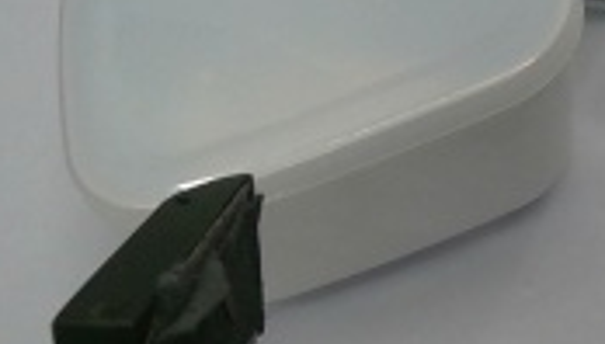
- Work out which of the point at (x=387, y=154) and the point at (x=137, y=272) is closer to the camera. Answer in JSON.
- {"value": "point at (x=137, y=272)"}
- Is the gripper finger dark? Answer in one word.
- Yes
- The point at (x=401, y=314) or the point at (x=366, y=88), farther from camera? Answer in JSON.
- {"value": "point at (x=401, y=314)"}
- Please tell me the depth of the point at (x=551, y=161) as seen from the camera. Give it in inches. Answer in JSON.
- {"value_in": 7.5}
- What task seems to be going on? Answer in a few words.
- Handling a plastic container
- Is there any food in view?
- No, there is no food in view.
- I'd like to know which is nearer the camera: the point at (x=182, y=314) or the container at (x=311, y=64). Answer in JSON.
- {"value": "point at (x=182, y=314)"}
